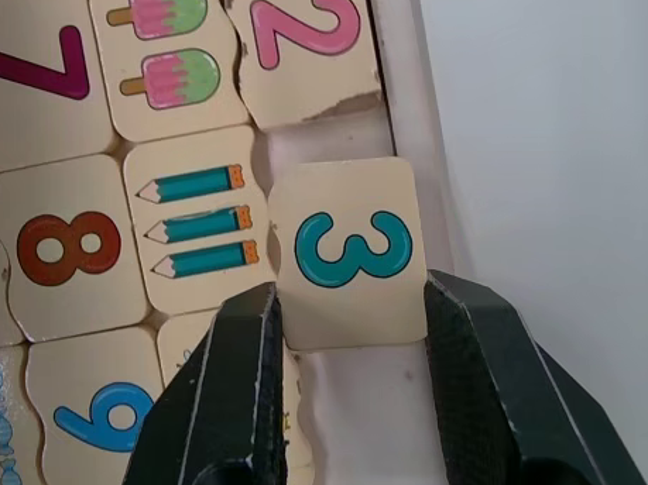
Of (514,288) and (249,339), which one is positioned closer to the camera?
(249,339)

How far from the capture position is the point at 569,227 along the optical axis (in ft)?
0.393

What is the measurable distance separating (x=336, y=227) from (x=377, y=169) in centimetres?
1.4

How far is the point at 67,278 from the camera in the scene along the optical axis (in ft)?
0.367

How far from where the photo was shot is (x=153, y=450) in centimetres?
6.1

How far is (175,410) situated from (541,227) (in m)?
0.087

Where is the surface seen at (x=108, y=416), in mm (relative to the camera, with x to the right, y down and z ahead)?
(-46, 37, 113)

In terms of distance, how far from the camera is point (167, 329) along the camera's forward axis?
0.372 feet

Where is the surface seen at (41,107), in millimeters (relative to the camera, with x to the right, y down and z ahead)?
(-58, -28, 110)

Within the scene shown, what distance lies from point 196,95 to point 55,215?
3.8cm

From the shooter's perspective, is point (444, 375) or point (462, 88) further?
point (462, 88)

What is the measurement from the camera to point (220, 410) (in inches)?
2.58

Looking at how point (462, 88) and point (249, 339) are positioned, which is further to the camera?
point (462, 88)

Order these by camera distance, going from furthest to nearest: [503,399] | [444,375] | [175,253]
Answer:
[175,253]
[444,375]
[503,399]

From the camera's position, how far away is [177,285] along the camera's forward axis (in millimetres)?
113

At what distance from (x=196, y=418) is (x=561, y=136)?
9.5 centimetres

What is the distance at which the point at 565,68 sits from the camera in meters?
0.118

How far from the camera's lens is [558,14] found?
11.8 centimetres

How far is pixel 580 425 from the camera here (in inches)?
2.53

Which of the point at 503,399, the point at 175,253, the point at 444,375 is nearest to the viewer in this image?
the point at 503,399

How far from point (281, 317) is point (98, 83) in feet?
0.201

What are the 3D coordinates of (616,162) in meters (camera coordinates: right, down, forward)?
(0.062, -0.017, 0.120)

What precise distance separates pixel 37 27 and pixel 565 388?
11.5 centimetres
